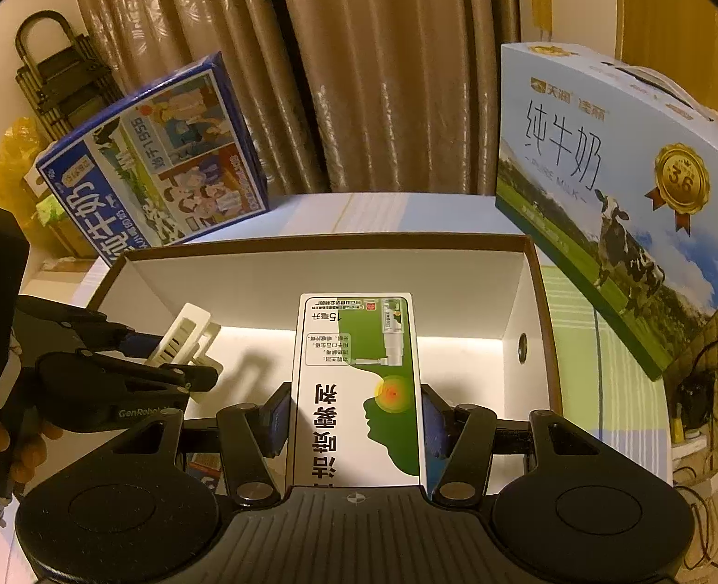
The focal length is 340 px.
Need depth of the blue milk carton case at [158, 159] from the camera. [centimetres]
35.3 cm
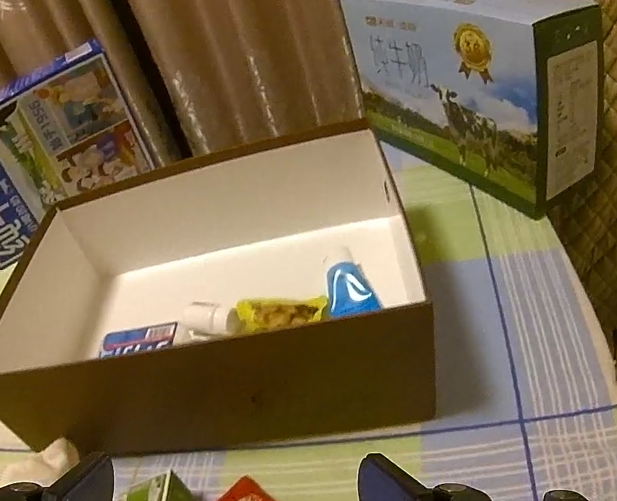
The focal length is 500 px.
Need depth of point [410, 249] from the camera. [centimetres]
33.3 cm
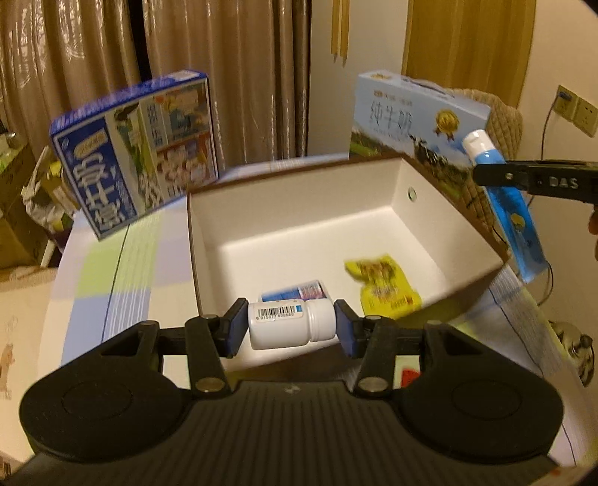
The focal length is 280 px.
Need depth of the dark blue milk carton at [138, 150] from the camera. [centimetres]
39.6 cm
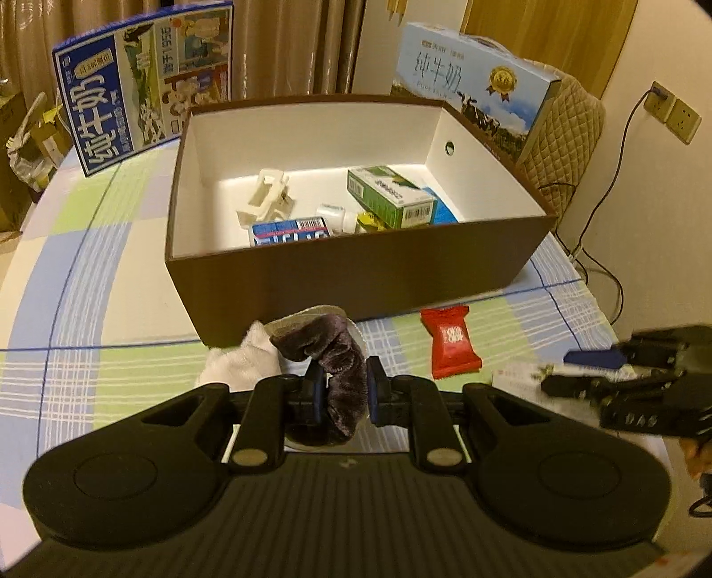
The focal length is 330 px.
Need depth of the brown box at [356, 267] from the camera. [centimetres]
24.0 cm
